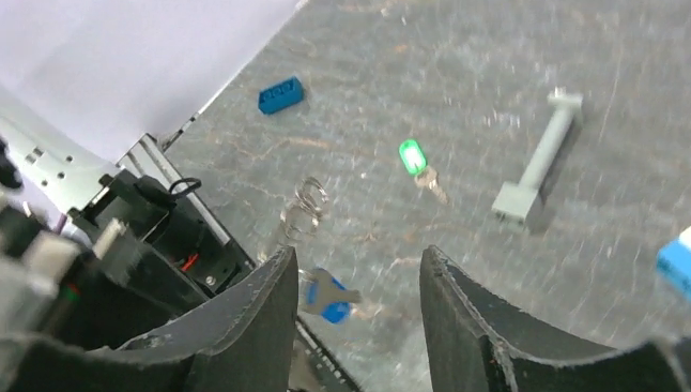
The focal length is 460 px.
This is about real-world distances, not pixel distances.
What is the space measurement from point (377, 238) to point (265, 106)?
295 mm

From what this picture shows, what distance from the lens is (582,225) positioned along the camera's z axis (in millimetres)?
389

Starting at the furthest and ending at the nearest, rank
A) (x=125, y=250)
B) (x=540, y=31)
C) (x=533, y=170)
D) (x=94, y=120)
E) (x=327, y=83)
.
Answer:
(x=94, y=120), (x=327, y=83), (x=540, y=31), (x=533, y=170), (x=125, y=250)

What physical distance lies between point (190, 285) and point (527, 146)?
34.8cm

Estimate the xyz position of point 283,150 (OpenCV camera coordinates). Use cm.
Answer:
(-8.2, -6.1, 63.1)

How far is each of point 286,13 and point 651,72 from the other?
645 mm

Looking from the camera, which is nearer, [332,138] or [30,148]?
[30,148]

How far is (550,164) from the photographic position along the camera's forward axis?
415 millimetres

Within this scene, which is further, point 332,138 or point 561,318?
point 332,138

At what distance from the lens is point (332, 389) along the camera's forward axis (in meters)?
0.424

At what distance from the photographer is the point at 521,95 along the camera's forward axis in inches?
19.23

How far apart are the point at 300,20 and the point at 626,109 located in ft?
1.761

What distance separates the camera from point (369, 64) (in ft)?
2.087

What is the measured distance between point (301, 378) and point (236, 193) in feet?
0.918

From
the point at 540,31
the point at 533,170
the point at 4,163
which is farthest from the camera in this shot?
the point at 540,31

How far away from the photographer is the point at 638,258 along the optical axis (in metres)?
0.355

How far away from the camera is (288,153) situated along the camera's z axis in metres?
0.622

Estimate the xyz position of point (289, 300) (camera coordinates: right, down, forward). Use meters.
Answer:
(-0.015, 0.029, 0.127)

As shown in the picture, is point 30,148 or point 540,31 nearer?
point 30,148

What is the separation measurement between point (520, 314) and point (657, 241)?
1.115 ft

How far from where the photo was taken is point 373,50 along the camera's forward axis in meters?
0.647

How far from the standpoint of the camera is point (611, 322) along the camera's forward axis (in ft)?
1.121

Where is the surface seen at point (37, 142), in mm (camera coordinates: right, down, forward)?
(-304, -52, 467)
